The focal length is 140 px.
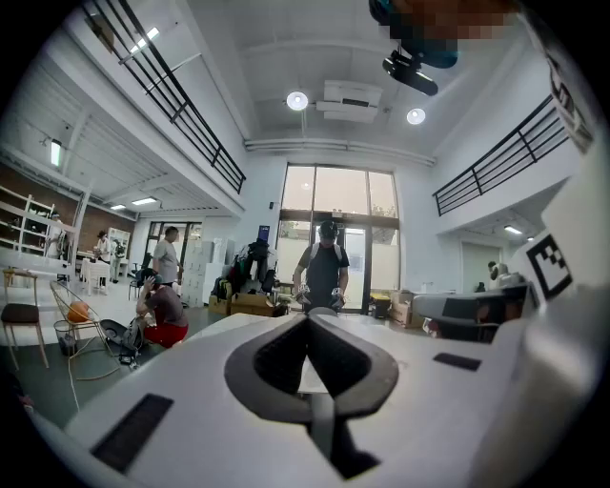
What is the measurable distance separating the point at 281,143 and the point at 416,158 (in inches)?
181.46

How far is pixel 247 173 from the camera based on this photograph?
424.7 cm

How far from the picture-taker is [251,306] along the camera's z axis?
8.927ft

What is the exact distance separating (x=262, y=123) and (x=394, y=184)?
16.567 feet

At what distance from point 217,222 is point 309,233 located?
279.5 cm

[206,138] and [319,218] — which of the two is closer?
[206,138]

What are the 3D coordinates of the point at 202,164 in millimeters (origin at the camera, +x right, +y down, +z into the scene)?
(-1885, -1455, 2110)

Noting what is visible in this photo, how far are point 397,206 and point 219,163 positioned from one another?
522.3 cm

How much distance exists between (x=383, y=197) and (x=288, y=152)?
11.461 ft

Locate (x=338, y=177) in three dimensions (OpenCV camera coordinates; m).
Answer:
(1.095, -2.157, 4.399)

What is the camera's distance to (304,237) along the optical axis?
4.048 m

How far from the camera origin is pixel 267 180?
13.724 feet

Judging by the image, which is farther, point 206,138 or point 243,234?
point 243,234

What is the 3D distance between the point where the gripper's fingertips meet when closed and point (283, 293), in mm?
3789

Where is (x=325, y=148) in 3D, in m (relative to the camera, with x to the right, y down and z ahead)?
(0.639, -3.036, 4.058)

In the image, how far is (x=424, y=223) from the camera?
11.993 feet

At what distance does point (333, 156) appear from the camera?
4.331 metres

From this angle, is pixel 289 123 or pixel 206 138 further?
pixel 289 123

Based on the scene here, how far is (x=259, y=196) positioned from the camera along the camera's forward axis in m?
4.063

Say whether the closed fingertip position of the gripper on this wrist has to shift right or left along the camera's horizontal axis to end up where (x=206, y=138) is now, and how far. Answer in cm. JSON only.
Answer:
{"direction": "left", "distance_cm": 211.5}

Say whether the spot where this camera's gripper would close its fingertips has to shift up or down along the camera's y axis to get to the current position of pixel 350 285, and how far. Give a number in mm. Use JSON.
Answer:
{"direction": "down", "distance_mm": 1100}

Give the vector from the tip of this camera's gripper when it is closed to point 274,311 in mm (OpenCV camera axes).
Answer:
(-656, 1351, 2667)

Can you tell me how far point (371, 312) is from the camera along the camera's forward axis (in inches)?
137.58

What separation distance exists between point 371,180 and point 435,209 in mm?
2374

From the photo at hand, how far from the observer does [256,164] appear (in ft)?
14.181
